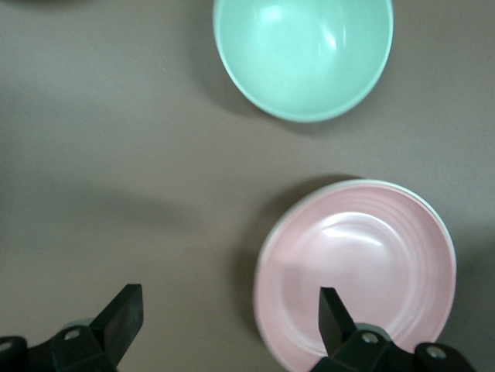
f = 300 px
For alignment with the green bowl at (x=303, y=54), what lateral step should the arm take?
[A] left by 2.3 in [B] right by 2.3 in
[B] right by 2.3 in
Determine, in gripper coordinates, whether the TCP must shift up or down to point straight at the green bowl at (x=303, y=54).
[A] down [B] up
[B] up
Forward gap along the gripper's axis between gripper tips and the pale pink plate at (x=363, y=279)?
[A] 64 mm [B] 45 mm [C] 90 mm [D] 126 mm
[D] 126 mm
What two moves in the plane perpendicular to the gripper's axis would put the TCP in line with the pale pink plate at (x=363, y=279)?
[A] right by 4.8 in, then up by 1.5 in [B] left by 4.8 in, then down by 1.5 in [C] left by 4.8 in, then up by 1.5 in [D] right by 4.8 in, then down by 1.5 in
[D] right by 4.8 in, then down by 1.5 in
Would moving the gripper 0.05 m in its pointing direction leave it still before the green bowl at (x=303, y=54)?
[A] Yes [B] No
[A] Yes
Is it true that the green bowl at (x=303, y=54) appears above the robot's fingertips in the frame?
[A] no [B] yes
[B] yes
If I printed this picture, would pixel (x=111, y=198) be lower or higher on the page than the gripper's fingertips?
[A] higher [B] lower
[A] higher
